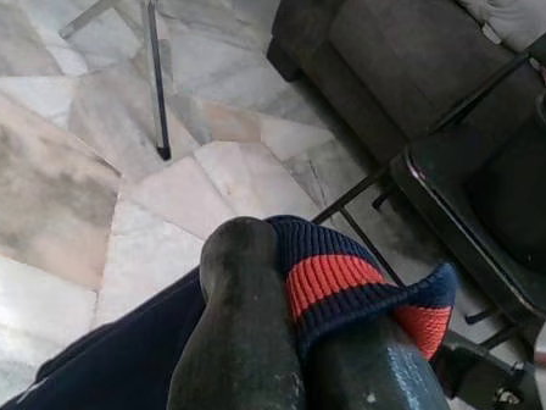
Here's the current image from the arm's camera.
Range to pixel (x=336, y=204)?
about 43.6 in
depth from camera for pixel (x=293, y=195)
about 51.9 in
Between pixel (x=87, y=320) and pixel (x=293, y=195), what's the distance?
about 25.1 in
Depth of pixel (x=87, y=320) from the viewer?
about 34.3 in
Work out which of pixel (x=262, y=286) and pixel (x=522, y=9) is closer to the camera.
pixel (x=262, y=286)
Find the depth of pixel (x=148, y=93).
about 50.4 in
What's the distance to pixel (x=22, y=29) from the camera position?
about 47.1 in
